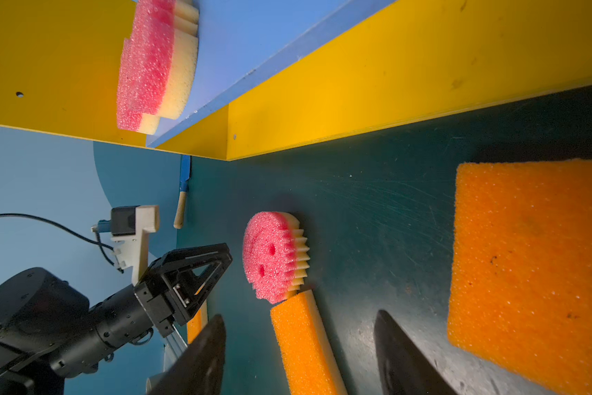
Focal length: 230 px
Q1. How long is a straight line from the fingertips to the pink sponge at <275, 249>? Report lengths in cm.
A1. Looks like 19.3 cm.

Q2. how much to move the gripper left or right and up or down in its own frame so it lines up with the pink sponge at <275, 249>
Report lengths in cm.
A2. Aligning the claw with the pink sponge at <275, 249> in the gripper's own frame takes 2.1 cm to the left and 10.0 cm down.

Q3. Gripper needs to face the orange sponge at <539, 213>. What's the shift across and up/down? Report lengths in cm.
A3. Jog 13.9 cm to the right and 1.8 cm up.

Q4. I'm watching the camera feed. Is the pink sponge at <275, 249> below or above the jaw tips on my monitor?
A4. In the camera image, the pink sponge at <275, 249> is above the jaw tips.

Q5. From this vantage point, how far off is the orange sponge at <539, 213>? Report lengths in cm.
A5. The orange sponge at <539, 213> sits about 13.1 cm away.

